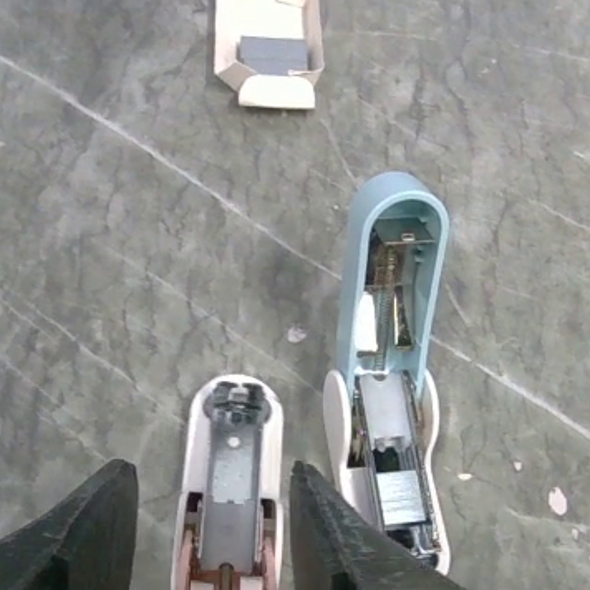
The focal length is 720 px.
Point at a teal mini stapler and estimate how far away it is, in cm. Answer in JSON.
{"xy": [377, 391], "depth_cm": 20.1}
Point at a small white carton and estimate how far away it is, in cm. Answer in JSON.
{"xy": [251, 45], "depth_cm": 28.3}
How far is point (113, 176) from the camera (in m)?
0.26
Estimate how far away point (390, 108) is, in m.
0.28
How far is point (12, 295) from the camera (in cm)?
23.3
